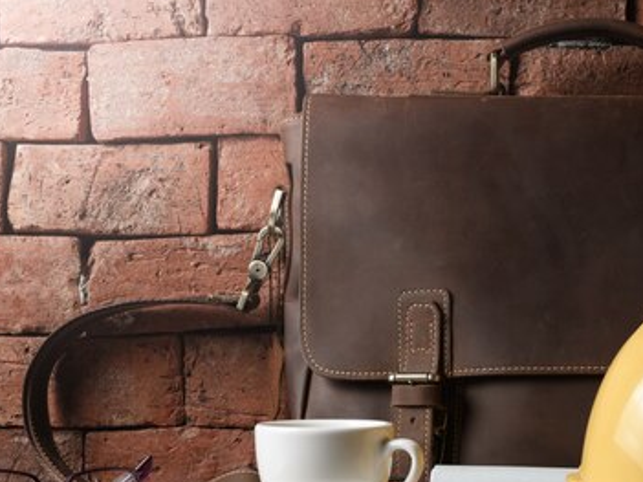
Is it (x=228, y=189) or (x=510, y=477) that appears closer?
(x=510, y=477)

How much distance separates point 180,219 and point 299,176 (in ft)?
0.92

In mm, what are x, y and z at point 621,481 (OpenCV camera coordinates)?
(253, 202, 1276)

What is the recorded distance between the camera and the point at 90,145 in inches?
79.7

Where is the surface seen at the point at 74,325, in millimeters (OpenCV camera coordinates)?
(-305, 104, 1901)

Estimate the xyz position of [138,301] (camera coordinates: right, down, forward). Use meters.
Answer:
(-0.23, 0.08, 1.92)

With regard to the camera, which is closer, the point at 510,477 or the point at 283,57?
the point at 510,477

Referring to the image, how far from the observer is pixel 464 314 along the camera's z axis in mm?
1696

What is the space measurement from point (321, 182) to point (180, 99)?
1.12 ft

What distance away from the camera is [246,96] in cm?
200

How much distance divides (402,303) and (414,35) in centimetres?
44

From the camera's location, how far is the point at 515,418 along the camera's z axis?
66.5 inches

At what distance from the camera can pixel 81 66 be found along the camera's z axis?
2031 mm

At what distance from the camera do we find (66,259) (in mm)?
2015

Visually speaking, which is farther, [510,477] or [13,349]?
[13,349]

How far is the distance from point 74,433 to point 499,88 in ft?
2.33

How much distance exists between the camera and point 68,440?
2.01 metres

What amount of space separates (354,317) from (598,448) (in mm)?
451

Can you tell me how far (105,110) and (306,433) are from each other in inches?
32.4

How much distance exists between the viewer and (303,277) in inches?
68.1

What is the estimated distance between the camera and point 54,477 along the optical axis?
6.36 ft
